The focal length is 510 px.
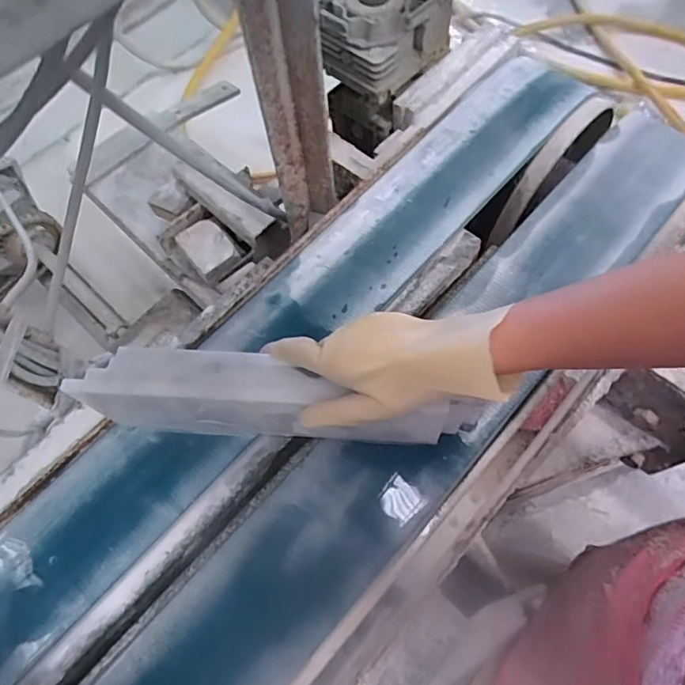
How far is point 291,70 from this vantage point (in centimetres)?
51.4

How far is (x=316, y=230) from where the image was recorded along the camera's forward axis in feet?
1.86

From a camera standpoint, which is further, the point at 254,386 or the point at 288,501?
the point at 288,501

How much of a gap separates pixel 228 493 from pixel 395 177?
0.39 metres

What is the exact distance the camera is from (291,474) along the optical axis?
18.22 inches

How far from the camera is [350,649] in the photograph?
16.33 inches

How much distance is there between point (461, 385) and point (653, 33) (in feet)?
6.85

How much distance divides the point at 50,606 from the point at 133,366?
0.23m

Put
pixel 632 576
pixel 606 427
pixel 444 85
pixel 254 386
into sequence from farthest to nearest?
1. pixel 444 85
2. pixel 606 427
3. pixel 632 576
4. pixel 254 386

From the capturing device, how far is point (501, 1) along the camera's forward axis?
73.06 inches

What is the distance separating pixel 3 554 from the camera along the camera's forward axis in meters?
0.45

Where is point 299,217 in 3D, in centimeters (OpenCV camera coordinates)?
(-6.0, -17.5, 70.6)

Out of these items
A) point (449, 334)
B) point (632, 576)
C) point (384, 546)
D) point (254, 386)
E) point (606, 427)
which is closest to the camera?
point (449, 334)

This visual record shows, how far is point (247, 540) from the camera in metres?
0.44

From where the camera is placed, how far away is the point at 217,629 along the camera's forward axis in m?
0.42

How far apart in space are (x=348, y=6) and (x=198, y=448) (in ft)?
1.74

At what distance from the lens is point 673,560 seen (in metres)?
0.44

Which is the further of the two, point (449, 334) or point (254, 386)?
point (254, 386)

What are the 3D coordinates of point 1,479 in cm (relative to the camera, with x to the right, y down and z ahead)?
(-32.4, 13.0, 48.1)

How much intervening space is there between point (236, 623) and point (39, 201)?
1350mm

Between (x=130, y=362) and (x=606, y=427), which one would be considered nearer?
(x=130, y=362)

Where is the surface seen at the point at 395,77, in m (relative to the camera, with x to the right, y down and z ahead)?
(0.068, -0.337, 0.644)

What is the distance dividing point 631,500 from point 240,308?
1.05 m
